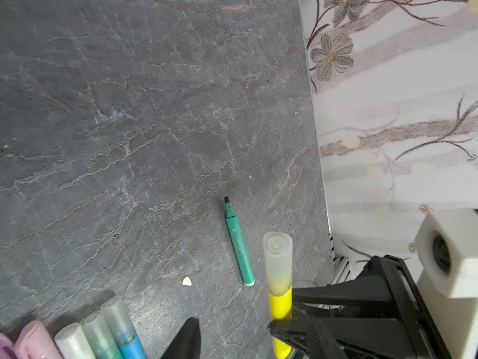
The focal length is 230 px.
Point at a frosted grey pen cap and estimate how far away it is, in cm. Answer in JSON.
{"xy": [114, 309], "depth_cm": 19.0}
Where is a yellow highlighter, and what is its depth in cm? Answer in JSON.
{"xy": [277, 242], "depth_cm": 12.1}
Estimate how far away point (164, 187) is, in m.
0.240
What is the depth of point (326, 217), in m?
0.589
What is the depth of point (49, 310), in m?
0.167
